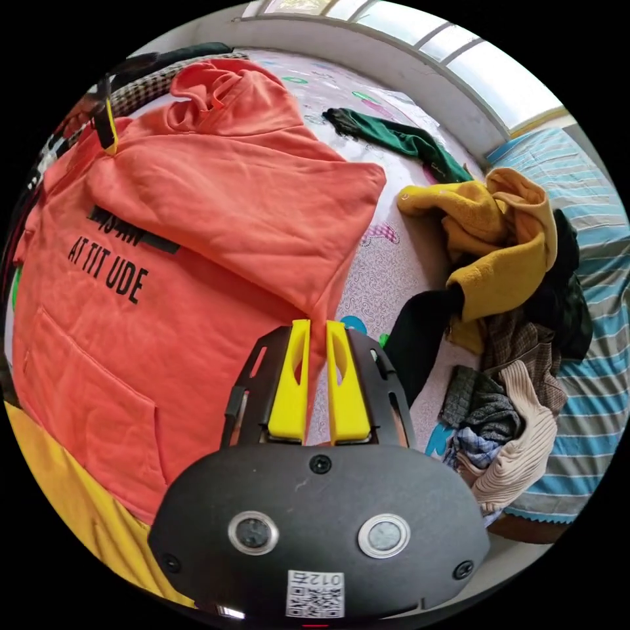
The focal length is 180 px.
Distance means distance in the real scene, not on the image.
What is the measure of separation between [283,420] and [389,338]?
186mm

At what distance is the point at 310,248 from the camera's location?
0.541 feet

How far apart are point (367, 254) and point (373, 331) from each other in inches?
3.83

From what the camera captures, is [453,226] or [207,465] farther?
[453,226]

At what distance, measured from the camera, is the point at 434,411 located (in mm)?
240

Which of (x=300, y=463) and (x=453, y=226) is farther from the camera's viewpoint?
(x=453, y=226)

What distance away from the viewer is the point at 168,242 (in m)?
0.138

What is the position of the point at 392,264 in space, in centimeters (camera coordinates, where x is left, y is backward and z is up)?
(-10.6, -23.6, 7.7)

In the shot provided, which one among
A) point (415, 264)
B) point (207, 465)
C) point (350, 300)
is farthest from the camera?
point (415, 264)

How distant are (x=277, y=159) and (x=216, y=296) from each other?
18.4 centimetres

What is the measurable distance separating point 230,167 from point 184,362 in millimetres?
212

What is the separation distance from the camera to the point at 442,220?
0.784 ft

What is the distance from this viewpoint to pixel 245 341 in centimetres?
15.8

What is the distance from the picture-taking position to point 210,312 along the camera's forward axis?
0.489 ft

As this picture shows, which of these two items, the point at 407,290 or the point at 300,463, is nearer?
the point at 300,463

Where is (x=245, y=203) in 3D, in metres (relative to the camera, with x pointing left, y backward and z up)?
(0.072, -0.155, 0.116)

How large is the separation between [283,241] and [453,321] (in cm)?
29.2

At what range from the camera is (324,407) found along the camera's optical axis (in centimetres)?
18.1

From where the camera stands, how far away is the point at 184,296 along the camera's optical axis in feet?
0.463

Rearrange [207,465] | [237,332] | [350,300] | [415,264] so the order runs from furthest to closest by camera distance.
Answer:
[415,264]
[350,300]
[237,332]
[207,465]

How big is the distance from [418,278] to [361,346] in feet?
0.720

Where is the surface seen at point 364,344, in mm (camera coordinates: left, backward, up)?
(-26, -97, -14)

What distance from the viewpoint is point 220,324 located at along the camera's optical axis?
151 millimetres
